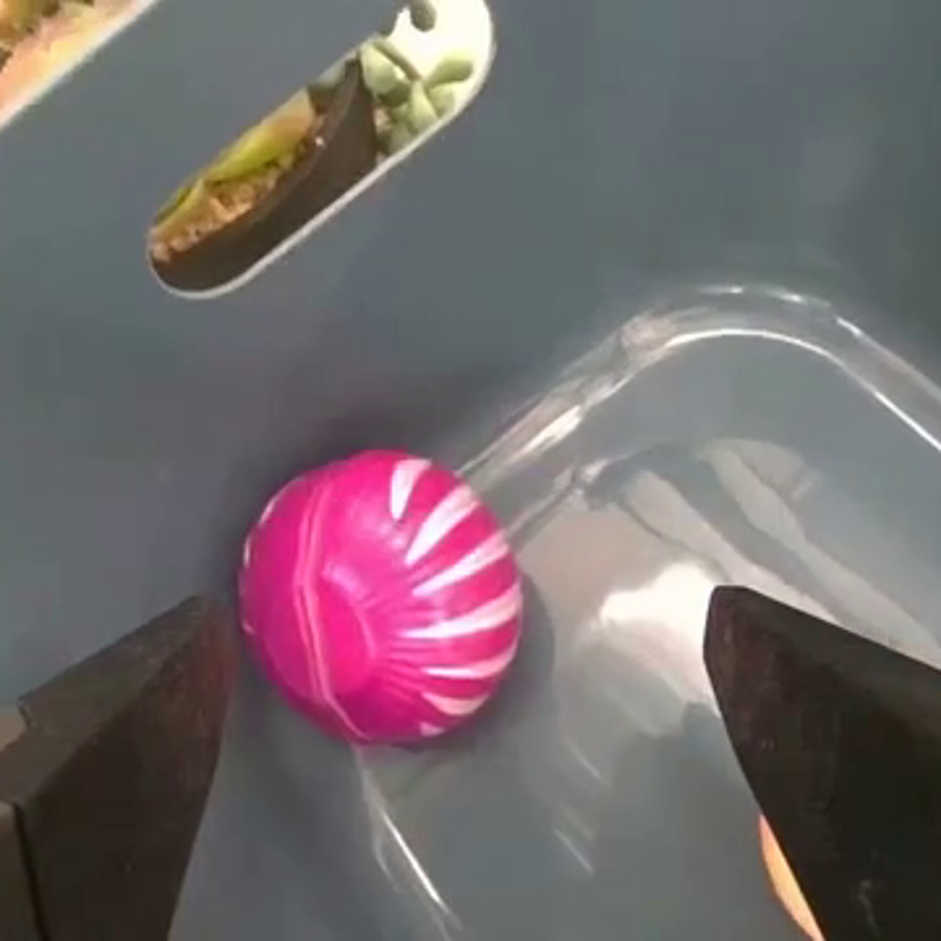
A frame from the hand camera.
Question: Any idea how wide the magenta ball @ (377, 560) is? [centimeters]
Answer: 5.0

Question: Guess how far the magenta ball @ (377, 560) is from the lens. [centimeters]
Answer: 14.2

